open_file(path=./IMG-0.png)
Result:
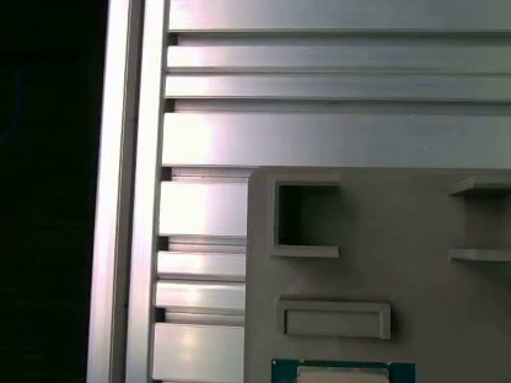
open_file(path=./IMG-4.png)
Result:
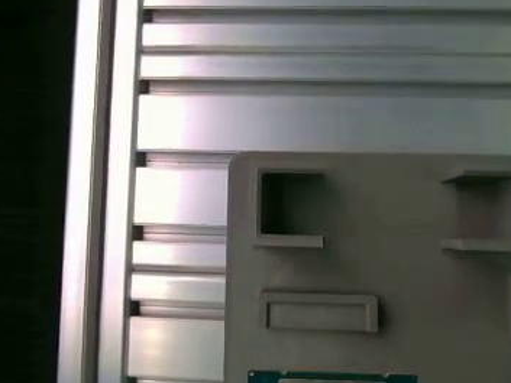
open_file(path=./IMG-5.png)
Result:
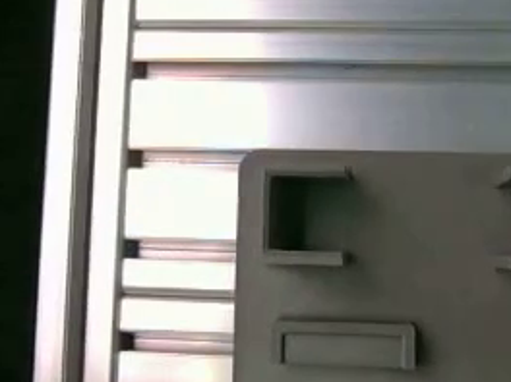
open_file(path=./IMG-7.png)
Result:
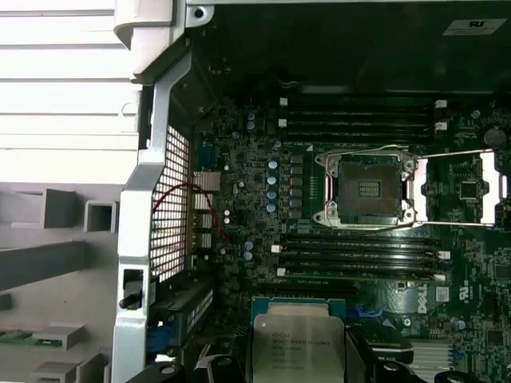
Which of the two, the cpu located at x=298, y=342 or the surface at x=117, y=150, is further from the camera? surface at x=117, y=150
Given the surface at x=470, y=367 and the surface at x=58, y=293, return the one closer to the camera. surface at x=470, y=367
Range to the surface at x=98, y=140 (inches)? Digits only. 13.3
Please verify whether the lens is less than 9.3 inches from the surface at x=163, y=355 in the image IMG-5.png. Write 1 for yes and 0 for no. 0
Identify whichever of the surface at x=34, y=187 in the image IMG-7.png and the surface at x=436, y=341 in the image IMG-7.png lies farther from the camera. surface at x=34, y=187 in the image IMG-7.png
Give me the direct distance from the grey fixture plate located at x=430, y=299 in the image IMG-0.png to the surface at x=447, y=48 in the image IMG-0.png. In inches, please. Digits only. 5.4
